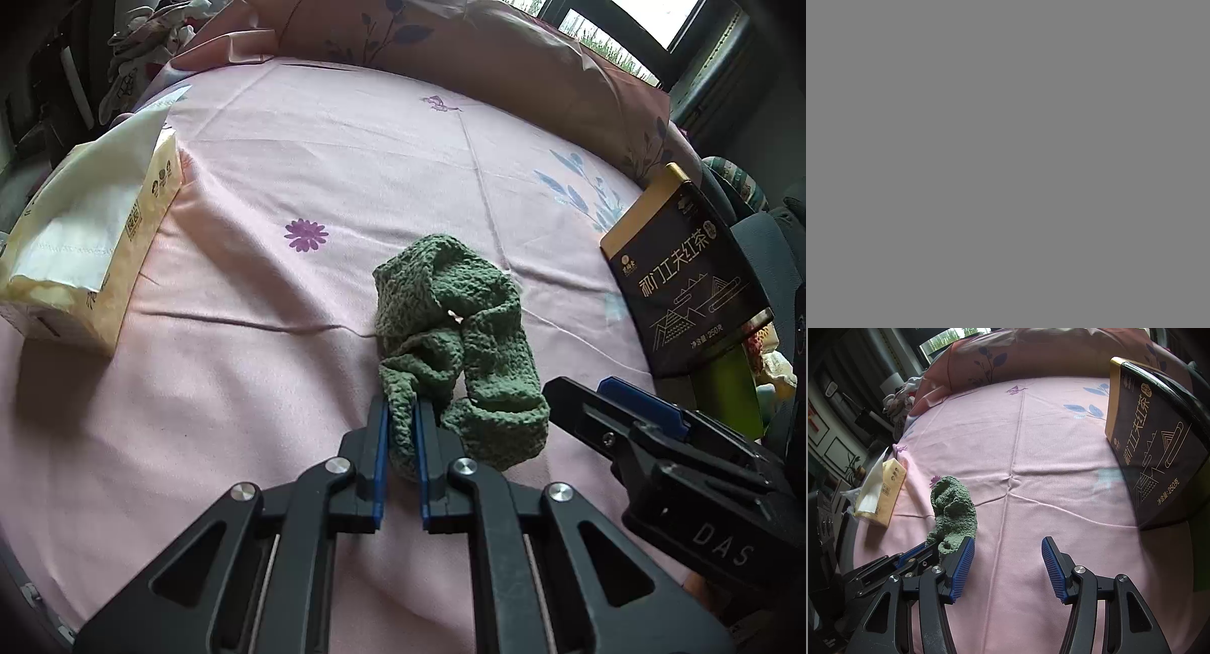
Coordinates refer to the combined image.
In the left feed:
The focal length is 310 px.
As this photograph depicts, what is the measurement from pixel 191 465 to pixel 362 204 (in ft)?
0.577

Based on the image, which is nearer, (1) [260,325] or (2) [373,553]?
(2) [373,553]

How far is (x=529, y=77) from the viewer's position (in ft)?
1.212

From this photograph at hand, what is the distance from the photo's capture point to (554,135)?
1.329ft

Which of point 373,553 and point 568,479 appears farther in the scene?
point 568,479

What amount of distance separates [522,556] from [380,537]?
0.072 m

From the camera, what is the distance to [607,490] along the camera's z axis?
0.441 feet

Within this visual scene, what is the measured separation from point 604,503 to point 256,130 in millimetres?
365

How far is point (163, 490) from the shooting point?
0.269 feet

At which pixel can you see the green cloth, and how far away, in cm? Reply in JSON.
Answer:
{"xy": [454, 323], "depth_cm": 12.0}

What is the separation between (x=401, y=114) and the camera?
27.1cm

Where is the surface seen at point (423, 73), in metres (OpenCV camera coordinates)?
(0.031, -0.417, 0.377)

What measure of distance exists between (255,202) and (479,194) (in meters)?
0.171

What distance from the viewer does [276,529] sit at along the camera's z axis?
6.2cm

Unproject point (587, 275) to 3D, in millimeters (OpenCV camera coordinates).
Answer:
(154, -46, 226)

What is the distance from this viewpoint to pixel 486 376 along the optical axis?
4.57 inches

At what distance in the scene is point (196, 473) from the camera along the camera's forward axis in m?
0.092

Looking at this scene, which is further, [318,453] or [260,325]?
[260,325]
